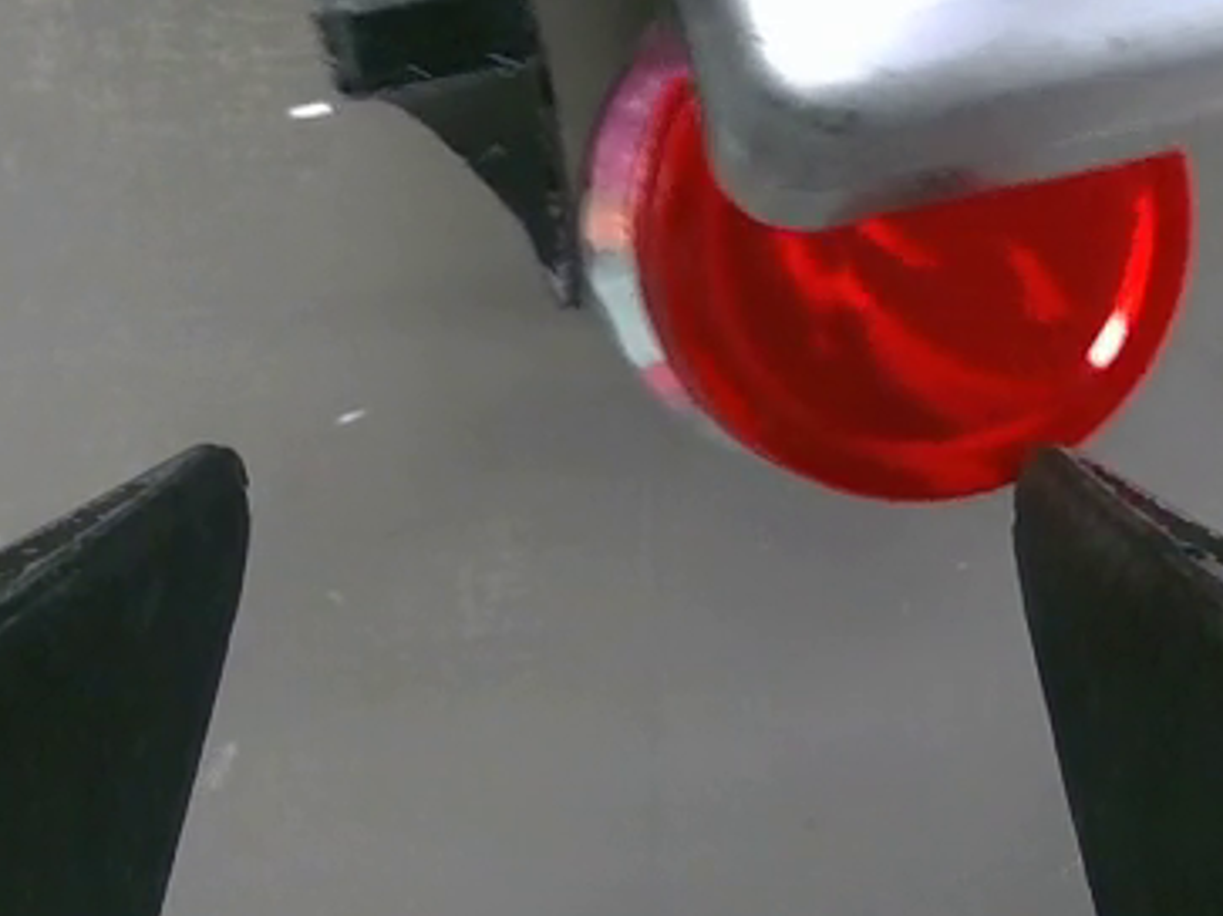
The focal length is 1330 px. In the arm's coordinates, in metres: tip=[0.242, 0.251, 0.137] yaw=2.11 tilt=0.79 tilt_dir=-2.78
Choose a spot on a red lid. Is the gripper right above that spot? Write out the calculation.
Red lid: pixel (904, 351)
Where the gripper would land: (526, 340)
Error right in the image: about 0.032 m
Error up in the image: about 0.015 m
Image right, in the arm's axes = (cos(yaw), sin(yaw)) = (cos(2.11), sin(2.11)) = (-0.513, 0.858)
Image up, in the arm's axes = (-sin(yaw), cos(yaw)) = (-0.858, -0.513)
Move = error right * image right + error up * image up = 0.032 * (-0.513, 0.858) + 0.015 * (-0.858, -0.513) = (-0.029, 0.020) m
New position = tip + move = (0.242, 0.251) + (-0.029, 0.020) = (0.213, 0.271) m
Distance to move = sqrt((-0.029)^2 + 0.020^2) = 0.035 m
Lined up (within 0.02 m)? 0.035 >= 0.02, so no
